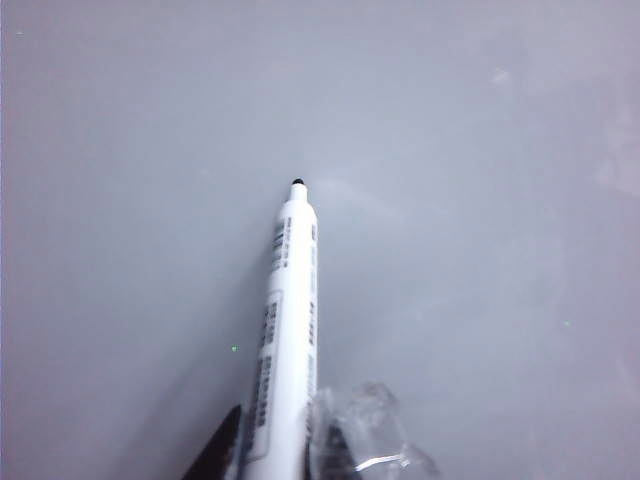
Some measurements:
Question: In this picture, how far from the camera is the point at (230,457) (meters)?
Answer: The range from the camera to the point at (230,457) is 0.082 m.

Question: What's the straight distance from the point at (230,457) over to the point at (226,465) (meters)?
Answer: In the real scene, the point at (230,457) and the point at (226,465) are separated by 0.002 m, point to point.

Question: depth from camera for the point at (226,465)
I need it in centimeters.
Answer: From the viewpoint of this photo, the point at (226,465) is 8.0 cm away.

